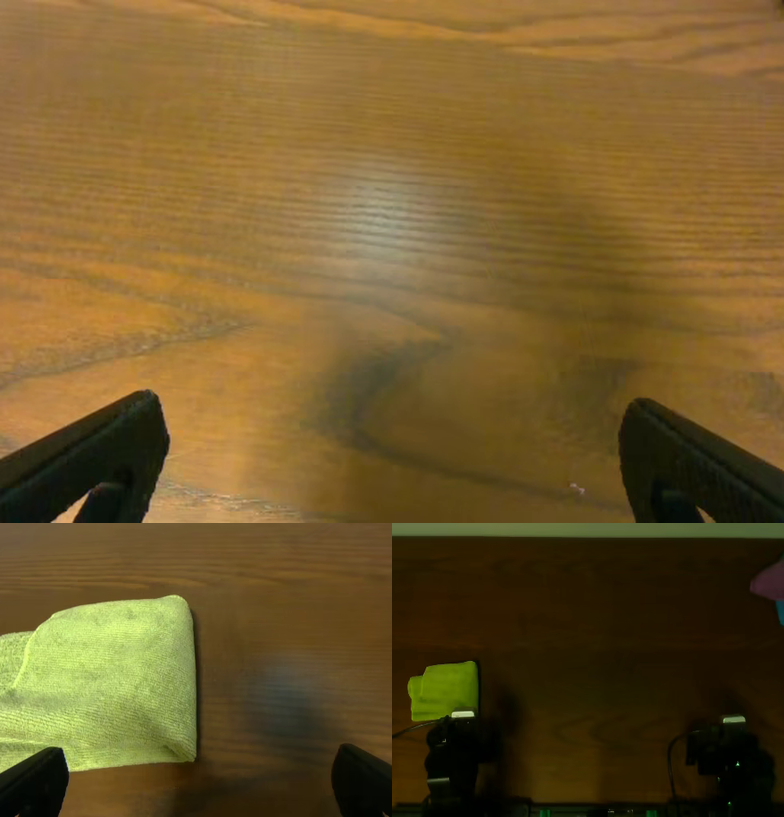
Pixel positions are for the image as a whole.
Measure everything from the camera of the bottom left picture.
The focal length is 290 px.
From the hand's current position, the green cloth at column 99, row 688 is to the left.
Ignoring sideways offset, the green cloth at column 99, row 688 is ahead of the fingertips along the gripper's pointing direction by 3.5 inches.
